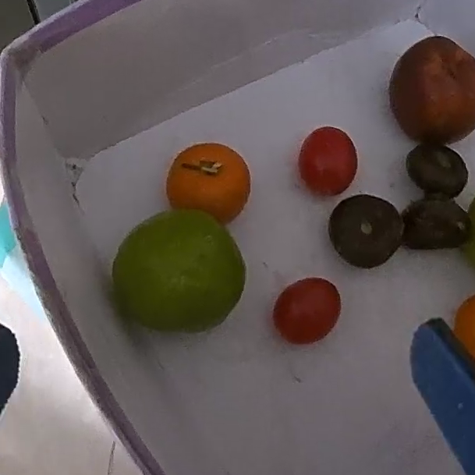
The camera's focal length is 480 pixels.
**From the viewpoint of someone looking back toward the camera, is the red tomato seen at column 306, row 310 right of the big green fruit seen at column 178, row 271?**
no

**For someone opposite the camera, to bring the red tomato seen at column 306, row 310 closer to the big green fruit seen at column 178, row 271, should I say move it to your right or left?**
right

